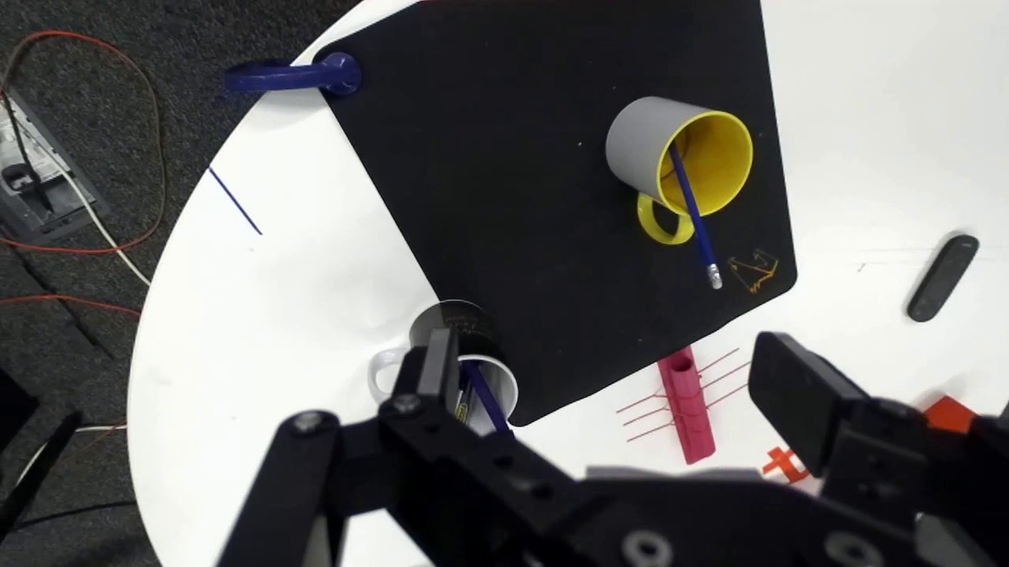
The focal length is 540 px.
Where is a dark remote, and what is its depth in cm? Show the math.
Location: (943, 276)
Edges: (914, 320), (968, 235)
Size in the image = sqrt((968 - 914)^2 + (320 - 235)^2) = 101 px
Physical size: about 11.5 cm
Distance = focal length * physical size / size in the image = 540 * 11.5 / 101 = 61.5 cm
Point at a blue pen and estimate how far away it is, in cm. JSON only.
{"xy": [694, 205], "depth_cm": 42.7}
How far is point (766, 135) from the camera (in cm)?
52.6
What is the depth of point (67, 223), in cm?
106.5
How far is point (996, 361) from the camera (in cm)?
76.8
